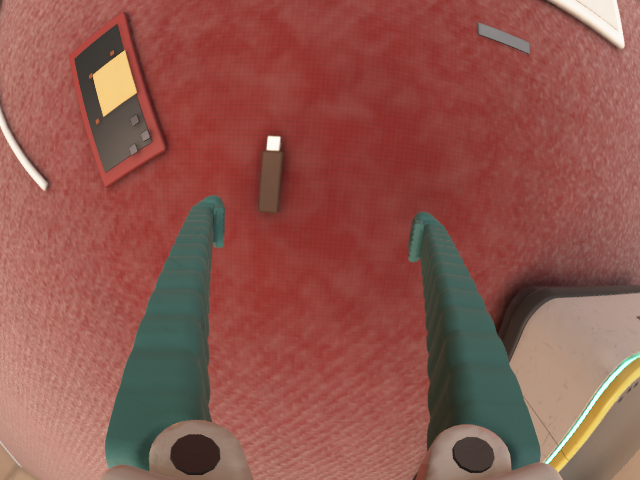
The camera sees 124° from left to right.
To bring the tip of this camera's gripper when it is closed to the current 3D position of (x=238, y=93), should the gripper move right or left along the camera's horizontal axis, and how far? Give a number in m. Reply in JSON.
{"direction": "left", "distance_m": 0.105}

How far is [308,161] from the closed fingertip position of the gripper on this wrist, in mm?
112

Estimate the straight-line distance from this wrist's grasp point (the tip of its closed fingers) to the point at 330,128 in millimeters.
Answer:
141

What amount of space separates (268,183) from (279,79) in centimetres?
13.9

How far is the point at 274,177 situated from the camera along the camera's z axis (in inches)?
14.49

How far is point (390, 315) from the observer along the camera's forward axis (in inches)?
17.26

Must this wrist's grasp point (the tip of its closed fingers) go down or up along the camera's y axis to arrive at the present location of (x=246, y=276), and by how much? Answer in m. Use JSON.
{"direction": "down", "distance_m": 0.068}

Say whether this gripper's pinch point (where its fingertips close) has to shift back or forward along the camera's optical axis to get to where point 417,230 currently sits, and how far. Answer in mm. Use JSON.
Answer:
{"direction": "back", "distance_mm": 40}

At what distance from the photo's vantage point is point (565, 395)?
0.231 metres

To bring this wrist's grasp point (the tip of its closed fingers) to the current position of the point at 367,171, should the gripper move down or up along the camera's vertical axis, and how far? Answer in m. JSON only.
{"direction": "up", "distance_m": 0.074}

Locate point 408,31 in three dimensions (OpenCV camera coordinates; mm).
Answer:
(121, -284, 322)

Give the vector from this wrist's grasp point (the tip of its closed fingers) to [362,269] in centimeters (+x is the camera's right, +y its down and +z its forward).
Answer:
(6.2, 5.8, 11.3)

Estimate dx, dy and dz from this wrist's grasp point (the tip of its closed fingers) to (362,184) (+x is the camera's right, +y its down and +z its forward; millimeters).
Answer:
(58, -57, 80)

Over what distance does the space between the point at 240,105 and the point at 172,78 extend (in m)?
0.114

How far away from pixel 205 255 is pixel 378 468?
2.372ft

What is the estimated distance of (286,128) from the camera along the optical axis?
14.21 inches

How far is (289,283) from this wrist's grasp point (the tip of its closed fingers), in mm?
148

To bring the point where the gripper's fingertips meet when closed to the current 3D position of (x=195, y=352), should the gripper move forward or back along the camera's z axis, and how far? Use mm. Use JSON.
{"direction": "back", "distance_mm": 224}

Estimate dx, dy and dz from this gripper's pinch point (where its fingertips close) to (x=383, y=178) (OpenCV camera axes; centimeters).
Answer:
(8.6, -6.6, 7.8)

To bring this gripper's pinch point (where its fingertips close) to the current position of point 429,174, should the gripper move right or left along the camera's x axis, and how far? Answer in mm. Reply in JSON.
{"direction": "right", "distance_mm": 151}
